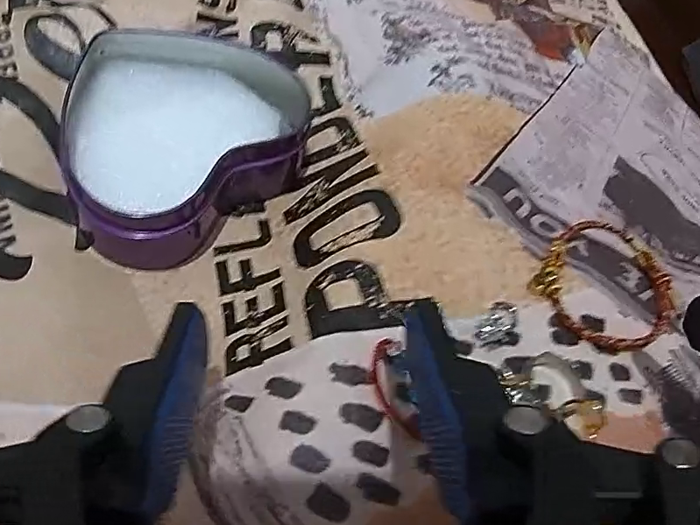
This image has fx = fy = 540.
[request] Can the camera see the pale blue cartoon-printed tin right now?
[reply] No.
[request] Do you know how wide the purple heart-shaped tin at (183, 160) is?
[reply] The breadth of the purple heart-shaped tin at (183, 160) is about 9.5 cm.
